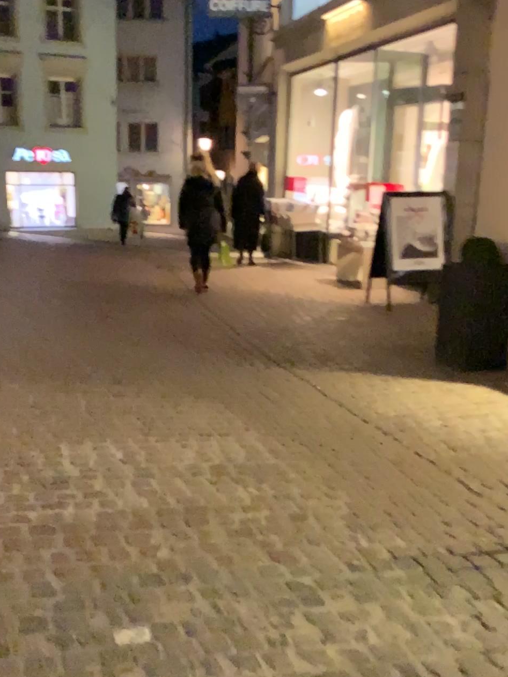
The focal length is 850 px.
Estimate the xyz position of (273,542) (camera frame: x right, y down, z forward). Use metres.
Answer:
(0.07, 0.73, 3.00)

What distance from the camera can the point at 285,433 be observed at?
4277mm

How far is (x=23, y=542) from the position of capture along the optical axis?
2871mm

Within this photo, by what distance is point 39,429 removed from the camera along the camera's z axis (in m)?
4.08

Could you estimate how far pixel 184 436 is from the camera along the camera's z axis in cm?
412

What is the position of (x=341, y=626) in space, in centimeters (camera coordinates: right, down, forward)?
(25, 83, 243)

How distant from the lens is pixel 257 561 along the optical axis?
2.83m

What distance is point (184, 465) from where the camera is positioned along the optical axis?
12.3ft

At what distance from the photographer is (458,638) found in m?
2.42

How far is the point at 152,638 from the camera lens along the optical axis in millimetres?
2295

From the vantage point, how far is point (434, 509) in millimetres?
3418
